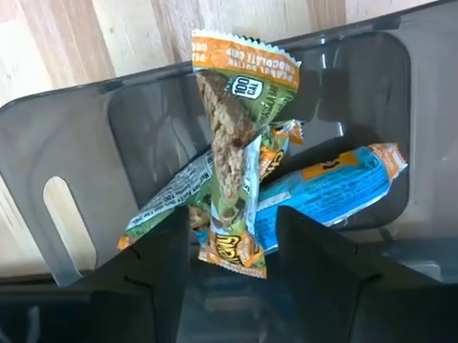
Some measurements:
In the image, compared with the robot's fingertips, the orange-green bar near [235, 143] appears higher.
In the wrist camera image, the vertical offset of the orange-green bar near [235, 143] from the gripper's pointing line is 22mm up.
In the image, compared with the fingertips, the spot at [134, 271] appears lower.
